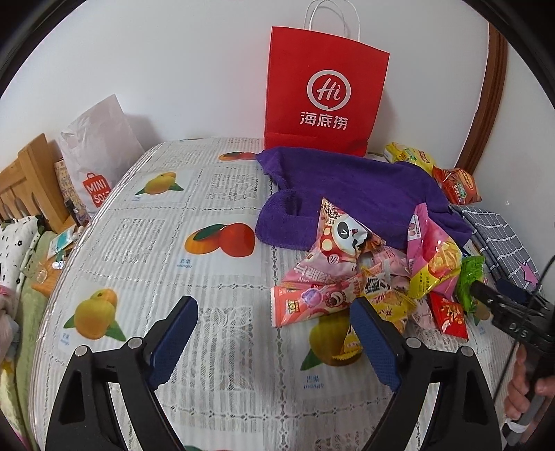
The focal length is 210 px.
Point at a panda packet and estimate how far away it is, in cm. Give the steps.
Location: (324, 282)
Edge pixels: (298, 321), (355, 220)
Apparent size = √((355 − 298)² + (321 − 220)²) = 116 px
True size ≈ 10.3 cm
Depth = focal length × true size ÷ apparent size = 210 × 10.3 ÷ 116 = 18.6 cm
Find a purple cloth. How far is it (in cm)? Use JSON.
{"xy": [380, 194], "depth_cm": 34.1}
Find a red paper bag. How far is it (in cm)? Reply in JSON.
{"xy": [324, 88], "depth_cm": 30.8}
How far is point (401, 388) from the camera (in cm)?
4.5
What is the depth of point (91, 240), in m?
0.22
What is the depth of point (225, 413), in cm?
11.8
